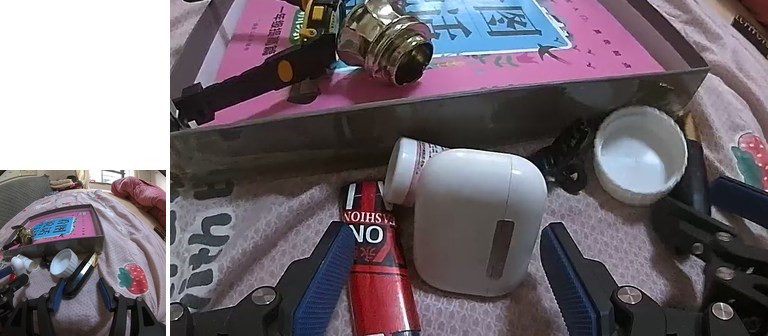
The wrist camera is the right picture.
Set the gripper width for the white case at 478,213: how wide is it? About 43mm.
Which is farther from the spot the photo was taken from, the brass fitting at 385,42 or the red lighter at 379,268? The brass fitting is deeper.
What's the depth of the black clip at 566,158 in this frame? It's roughly 149mm from the lens.
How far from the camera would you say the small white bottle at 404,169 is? 124mm.
